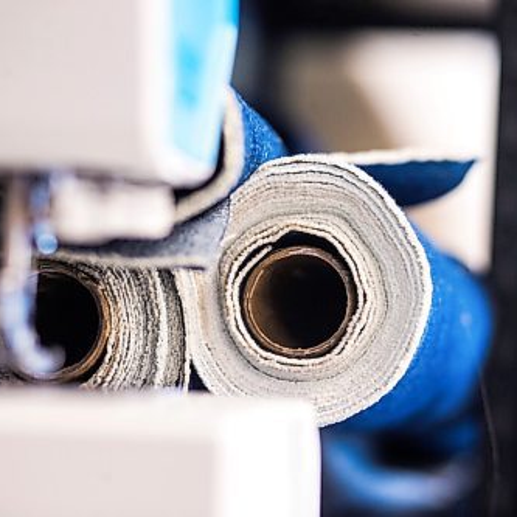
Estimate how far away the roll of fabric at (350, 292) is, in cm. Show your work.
Opposite edges: (179, 292), (484, 292)
True span ≈ 17.4 cm
Span in pixels = 484 - 179 = 305 px
Focal length ≈ 1020 px
Depth = focal length * true span / span in pixels = 1020 * 17.4 / 305 = 58.2 cm
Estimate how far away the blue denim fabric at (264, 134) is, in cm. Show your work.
Opposite edges: (237, 93), (239, 184)
True span ≈ 5.3 cm
Span in pixels = sqrt((239 - 237)^2 + (184 - 93)^2) = 91 px
Depth = focal length * true span / span in pixels = 1020 * 5.3 / 91 = 59.4 cm
